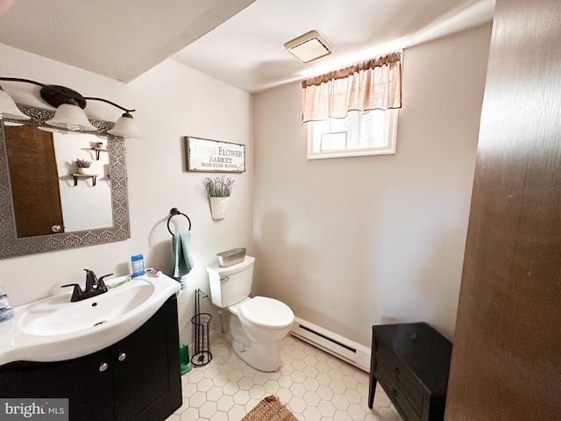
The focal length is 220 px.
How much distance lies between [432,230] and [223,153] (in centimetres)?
169

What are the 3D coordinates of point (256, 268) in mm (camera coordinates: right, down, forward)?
(-263, 635, 2385)

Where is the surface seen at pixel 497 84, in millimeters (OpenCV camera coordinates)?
(563, -326, 568)

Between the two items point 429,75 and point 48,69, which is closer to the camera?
point 48,69

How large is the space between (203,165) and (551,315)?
73.7 inches

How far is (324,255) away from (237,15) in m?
1.70

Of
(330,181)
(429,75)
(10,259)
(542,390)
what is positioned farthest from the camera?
(330,181)

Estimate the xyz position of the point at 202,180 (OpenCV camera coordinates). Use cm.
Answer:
(-65, -25, 182)

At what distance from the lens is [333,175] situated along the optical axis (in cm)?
178

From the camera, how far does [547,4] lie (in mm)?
407

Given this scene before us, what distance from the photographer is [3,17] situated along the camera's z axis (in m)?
0.85

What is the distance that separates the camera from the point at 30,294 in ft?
3.63

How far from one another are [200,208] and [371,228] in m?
1.37

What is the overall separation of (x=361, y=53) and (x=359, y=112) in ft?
1.22

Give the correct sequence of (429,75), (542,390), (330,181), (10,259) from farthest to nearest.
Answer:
(330,181) → (429,75) → (10,259) → (542,390)

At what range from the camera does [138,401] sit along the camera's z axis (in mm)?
1172

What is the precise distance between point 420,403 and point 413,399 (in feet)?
0.17

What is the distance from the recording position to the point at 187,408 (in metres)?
1.43

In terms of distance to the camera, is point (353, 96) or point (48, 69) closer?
point (48, 69)

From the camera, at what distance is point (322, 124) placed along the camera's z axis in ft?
6.11

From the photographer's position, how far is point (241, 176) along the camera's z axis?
215cm

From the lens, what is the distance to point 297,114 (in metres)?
1.91

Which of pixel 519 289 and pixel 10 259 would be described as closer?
pixel 519 289
